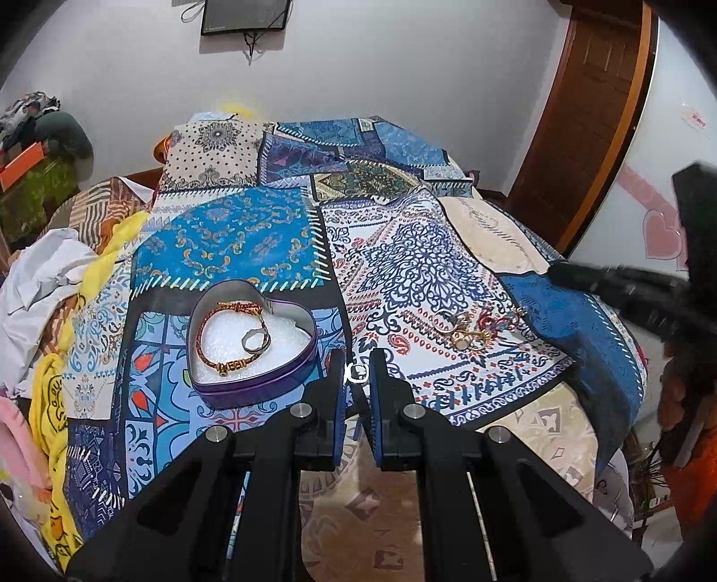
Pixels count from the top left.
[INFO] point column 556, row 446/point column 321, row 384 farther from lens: Point column 556, row 446.
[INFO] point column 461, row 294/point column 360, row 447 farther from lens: Point column 461, row 294.
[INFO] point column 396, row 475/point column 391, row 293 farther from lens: Point column 391, row 293.
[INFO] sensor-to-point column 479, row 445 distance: 0.065 m.
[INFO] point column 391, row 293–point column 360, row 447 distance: 0.123 m.
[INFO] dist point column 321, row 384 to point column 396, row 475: 0.073 m.
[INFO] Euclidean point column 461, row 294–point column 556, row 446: 0.150 m.
